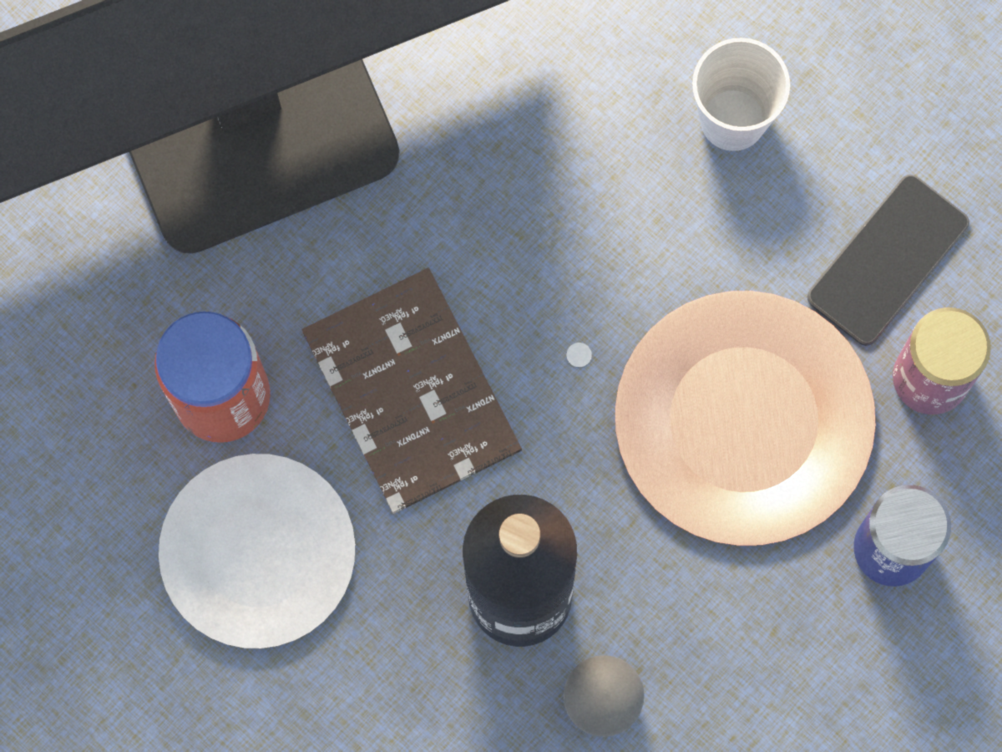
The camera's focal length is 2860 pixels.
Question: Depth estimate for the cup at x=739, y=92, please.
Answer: 2.50 m.

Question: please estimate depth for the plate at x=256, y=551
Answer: 2.42 m.

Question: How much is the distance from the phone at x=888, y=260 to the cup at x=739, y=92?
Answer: 0.20 m.

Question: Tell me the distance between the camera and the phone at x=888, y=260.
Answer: 2.47 m.

